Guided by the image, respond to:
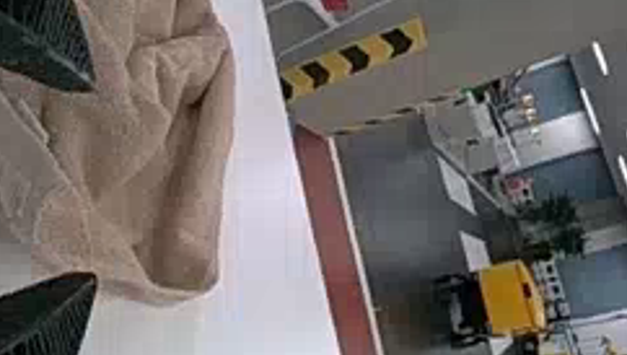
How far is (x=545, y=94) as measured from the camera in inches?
504.90

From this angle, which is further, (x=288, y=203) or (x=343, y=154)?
(x=343, y=154)

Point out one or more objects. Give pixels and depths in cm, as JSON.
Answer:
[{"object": "towel", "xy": [141, 143], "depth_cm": 31.6}]

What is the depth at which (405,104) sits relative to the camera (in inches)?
117.51

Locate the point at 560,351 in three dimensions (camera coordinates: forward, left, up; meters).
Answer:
(7.998, -3.488, -2.455)

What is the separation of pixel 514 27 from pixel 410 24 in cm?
45.5

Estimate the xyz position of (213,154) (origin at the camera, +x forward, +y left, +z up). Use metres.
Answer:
(0.421, 0.075, 0.017)

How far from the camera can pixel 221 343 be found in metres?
0.425

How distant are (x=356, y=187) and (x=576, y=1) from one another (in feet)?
5.712

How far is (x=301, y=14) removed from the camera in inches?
98.94

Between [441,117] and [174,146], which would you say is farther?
[441,117]

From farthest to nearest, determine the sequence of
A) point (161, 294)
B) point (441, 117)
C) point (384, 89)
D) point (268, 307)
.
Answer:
point (441, 117)
point (384, 89)
point (268, 307)
point (161, 294)

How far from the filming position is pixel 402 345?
355.1 centimetres

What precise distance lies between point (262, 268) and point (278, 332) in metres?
0.059

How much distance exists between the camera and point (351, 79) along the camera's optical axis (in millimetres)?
2557

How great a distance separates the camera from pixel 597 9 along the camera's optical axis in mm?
2386

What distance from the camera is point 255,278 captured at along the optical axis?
1.636ft

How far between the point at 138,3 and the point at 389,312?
330.5cm
